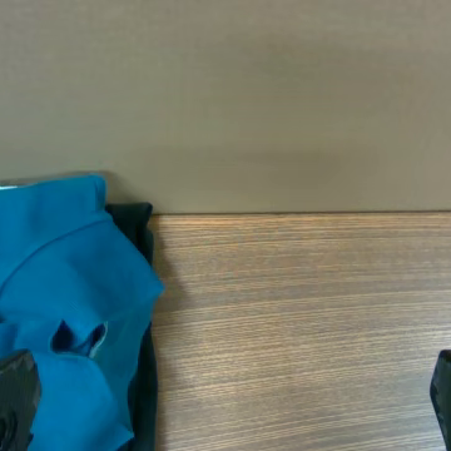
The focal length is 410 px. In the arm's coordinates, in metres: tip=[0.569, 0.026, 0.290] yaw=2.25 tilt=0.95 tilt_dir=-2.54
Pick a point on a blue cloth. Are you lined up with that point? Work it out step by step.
Blue cloth: pixel (14, 258)
Where the gripper would land, going straight down: (198, 420)
Offset right in the picture ≈ -0.135 m
Offset up in the picture ≈ 0.094 m
Picture right, in the arm's axes = (cos(yaw), sin(yaw)) = (cos(2.25), sin(2.25)) = (-0.628, 0.778)
Picture up, in the arm's axes = (-sin(yaw), cos(yaw)) = (-0.778, -0.628)
Move = offset right · picture right + offset up · picture up = -0.135 · (-0.628, 0.778) + 0.094 · (-0.778, -0.628) = (0.012, -0.164) m
Goal = tip + move = (0.569, 0.026) + (0.012, -0.164) = (0.581, -0.138) m
Length of the move = √(0.012² + (-0.164)²) = 0.164 m
Lined up (within 0.02 m)? 0.164 ≥ 0.02, so no
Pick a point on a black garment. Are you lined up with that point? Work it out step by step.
Black garment: pixel (130, 214)
Where the gripper would land, going straight down: (198, 420)
Offset right in the picture ≈ -0.079 m
Offset up in the picture ≈ 0.184 m
Picture right, in the arm's axes = (cos(yaw), sin(yaw)) = (cos(2.25), sin(2.25)) = (-0.628, 0.778)
Picture up, in the arm's axes = (-sin(yaw), cos(yaw)) = (-0.778, -0.628)
Move = offset right · picture right + offset up · picture up = -0.079 · (-0.628, 0.778) + 0.184 · (-0.778, -0.628) = (-0.094, -0.177) m
Goal = tip + move = (0.569, 0.026) + (-0.094, -0.177) = (0.475, -0.151) m
Length of the move = √((-0.094)² + (-0.177)²) = 0.200 m
Lined up (within 0.02 m)? 0.200 ≥ 0.02, so no
